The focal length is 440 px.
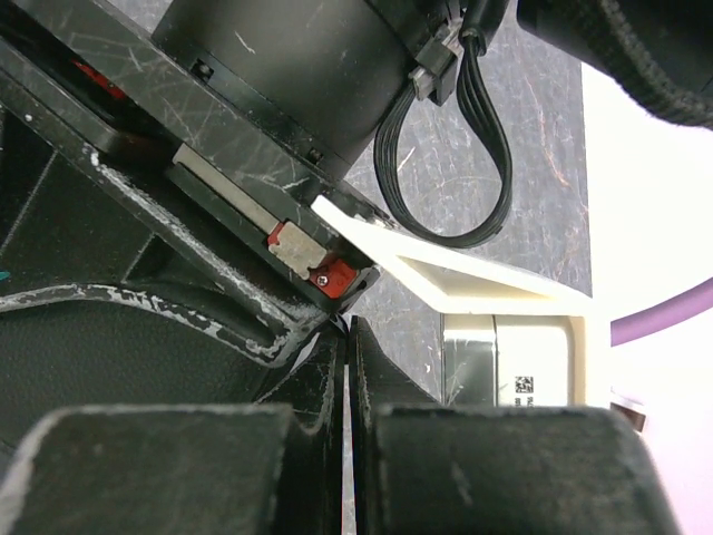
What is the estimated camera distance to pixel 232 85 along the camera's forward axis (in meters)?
0.090

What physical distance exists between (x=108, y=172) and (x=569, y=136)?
74.3 centimetres

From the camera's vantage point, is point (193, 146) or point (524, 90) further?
point (524, 90)

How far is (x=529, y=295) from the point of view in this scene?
0.084m

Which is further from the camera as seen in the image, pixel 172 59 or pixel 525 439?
pixel 172 59

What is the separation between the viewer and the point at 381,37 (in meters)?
0.095

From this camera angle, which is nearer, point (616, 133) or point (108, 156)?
point (108, 156)

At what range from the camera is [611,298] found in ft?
2.325

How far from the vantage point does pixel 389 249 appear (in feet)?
0.263

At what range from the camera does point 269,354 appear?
0.081m

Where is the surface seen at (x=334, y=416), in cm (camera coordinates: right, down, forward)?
(-0.3, 2.4, 7.1)

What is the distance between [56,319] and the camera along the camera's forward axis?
4.69 inches

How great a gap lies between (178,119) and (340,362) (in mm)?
64

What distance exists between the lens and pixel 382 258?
0.081m

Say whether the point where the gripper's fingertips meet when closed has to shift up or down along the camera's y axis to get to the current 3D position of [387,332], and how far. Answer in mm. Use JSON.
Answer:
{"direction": "down", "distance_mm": 48}

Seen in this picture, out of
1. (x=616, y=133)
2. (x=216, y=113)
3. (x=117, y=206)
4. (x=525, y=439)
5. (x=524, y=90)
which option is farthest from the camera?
(x=616, y=133)

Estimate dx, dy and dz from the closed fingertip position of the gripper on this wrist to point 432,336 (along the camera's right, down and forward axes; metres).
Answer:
(0.092, 0.057, 0.354)

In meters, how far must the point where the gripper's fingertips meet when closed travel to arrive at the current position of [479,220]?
0.449

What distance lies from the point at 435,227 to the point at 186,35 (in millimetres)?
447

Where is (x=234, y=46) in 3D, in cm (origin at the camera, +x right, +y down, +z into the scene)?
(-2.4, -4.5, 8.8)

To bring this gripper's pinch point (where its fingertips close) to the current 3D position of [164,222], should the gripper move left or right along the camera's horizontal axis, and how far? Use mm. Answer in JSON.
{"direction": "left", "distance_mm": 36}

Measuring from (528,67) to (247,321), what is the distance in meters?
0.695

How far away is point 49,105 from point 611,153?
2.641ft

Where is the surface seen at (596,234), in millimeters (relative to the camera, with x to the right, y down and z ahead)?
(405, -57, 724)

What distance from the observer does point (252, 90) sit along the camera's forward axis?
9.1 centimetres

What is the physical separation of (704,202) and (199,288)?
763mm

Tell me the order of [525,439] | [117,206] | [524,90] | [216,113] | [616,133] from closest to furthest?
[525,439]
[216,113]
[117,206]
[524,90]
[616,133]
